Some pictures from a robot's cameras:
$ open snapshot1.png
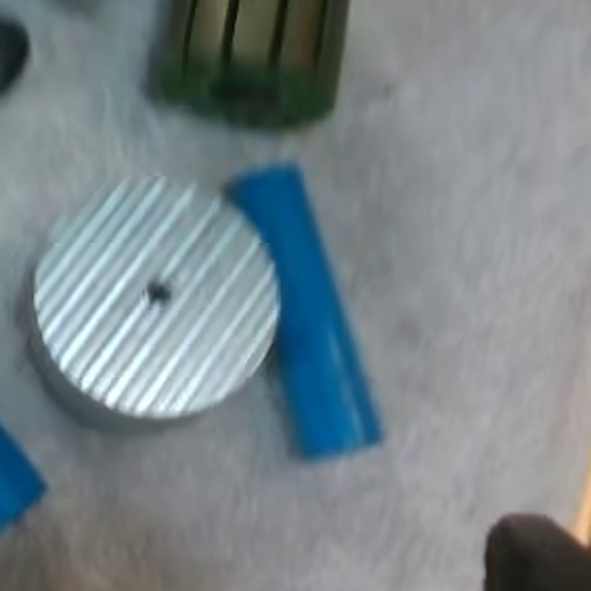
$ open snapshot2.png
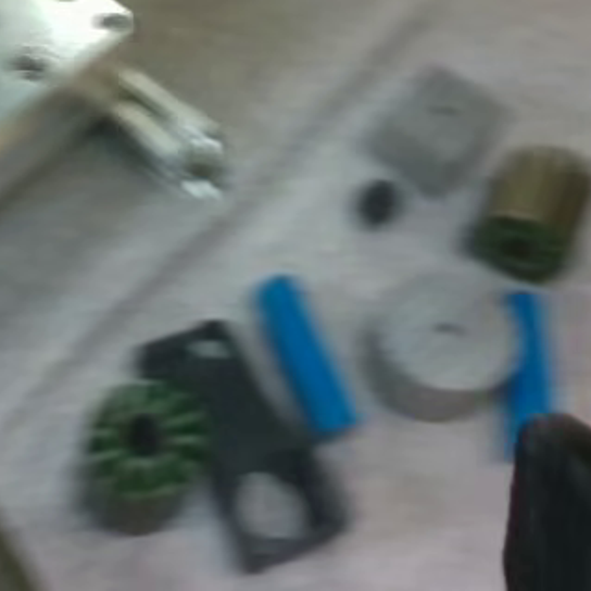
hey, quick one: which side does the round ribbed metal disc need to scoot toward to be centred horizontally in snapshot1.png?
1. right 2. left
1
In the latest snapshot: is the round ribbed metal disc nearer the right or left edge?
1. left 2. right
2
